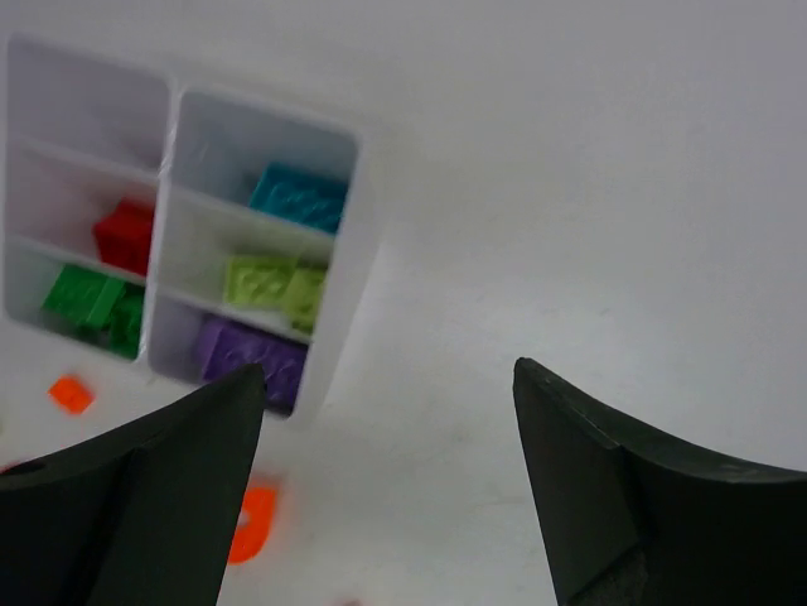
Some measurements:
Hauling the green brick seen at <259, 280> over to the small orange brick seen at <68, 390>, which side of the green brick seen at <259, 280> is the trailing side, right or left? right
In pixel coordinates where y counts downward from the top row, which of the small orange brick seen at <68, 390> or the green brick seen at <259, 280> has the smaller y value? the green brick
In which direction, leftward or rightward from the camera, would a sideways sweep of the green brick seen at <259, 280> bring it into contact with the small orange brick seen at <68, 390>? leftward
